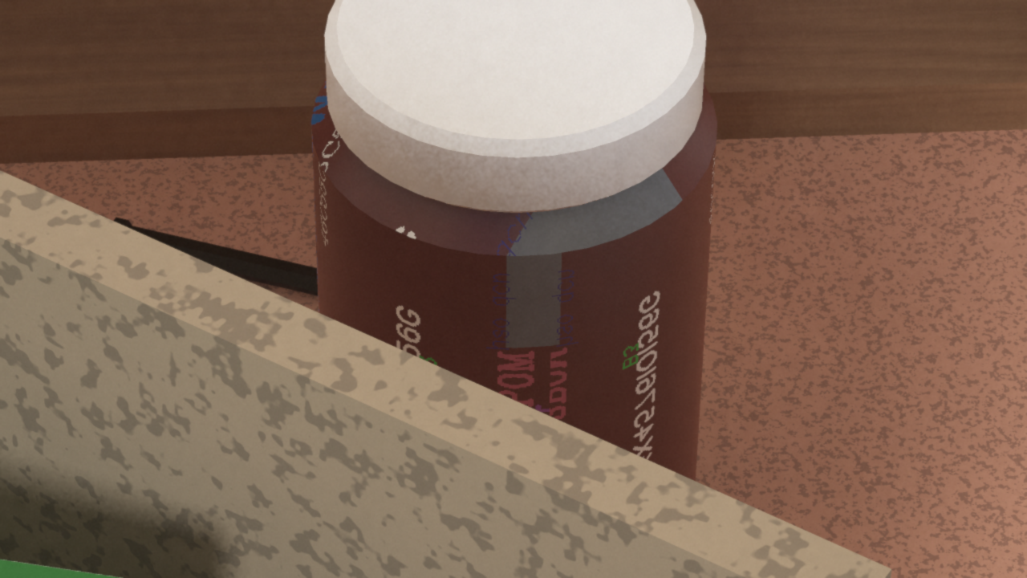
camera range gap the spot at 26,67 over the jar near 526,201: 17.0 cm
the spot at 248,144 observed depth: 71.8 cm
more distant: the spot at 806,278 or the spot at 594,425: the spot at 806,278
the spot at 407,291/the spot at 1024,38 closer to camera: the spot at 407,291
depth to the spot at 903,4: 74.0 cm
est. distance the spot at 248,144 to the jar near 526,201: 17.7 cm
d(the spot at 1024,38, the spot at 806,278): 7.9 cm
